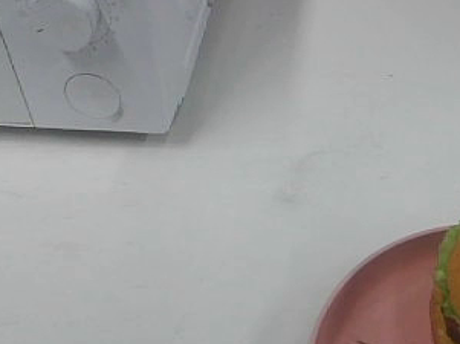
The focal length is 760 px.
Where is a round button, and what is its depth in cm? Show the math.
Pixel: (92, 95)
Endpoints: (66, 96), (119, 96)
Size in the image = 119 - 66 = 53 px
Physical size ≈ 3.4 cm
Depth = focal length · physical size / size in the image = 760 · 3.4 / 53 = 48.8 cm
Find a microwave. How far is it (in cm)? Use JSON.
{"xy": [68, 26], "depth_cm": 43.0}
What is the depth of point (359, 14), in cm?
62.8
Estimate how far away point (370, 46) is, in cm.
59.9
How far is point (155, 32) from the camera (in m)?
0.45
